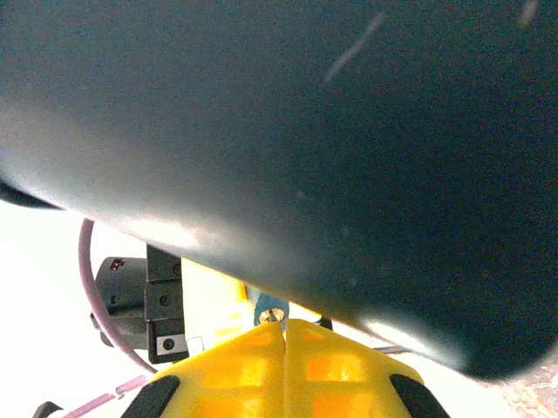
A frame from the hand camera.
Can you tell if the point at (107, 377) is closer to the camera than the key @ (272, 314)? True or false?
False
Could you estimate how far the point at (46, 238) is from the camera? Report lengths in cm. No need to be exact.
75
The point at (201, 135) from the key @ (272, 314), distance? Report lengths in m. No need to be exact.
0.07
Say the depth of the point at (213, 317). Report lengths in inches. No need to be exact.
5
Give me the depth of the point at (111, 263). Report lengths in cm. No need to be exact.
25
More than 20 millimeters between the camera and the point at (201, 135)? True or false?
True
